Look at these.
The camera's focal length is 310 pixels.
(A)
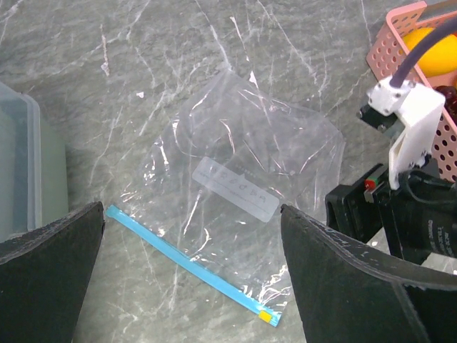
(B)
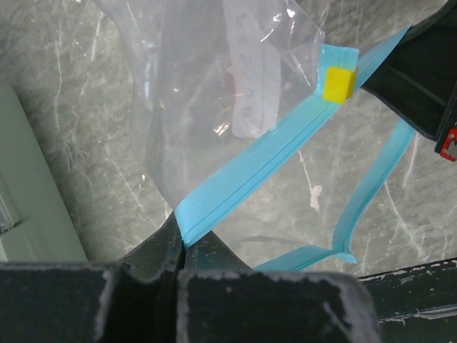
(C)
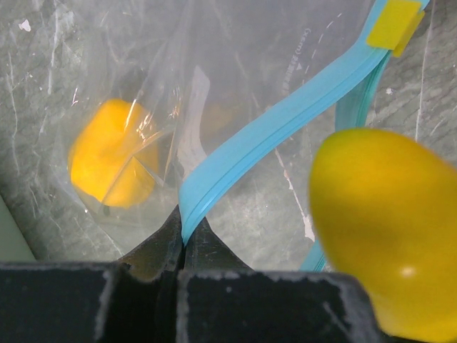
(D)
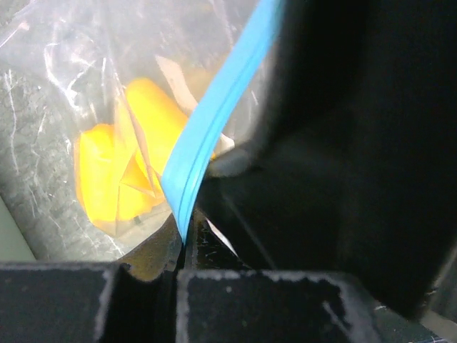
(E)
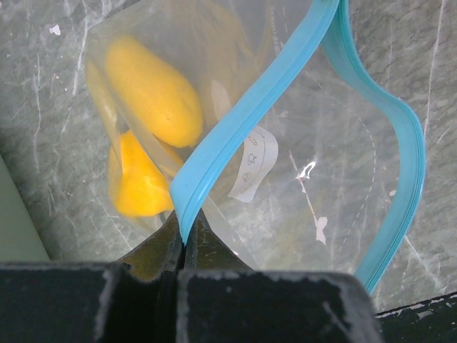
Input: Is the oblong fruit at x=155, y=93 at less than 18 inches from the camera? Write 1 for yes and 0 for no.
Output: 1
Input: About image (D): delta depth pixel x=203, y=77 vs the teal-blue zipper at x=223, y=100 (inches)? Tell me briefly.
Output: Close to 7.8 inches.
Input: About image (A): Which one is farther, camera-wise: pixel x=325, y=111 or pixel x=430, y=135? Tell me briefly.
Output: That would be pixel x=325, y=111.
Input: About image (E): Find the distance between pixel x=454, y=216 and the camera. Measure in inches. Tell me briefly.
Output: 13.5 inches from the camera.
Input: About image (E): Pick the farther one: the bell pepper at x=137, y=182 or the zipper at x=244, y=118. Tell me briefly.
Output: I think the bell pepper.
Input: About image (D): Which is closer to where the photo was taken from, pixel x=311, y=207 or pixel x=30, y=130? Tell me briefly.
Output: The closer one is pixel x=311, y=207.
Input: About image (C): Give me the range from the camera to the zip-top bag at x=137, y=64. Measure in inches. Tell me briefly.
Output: I'd say 11.8 inches.
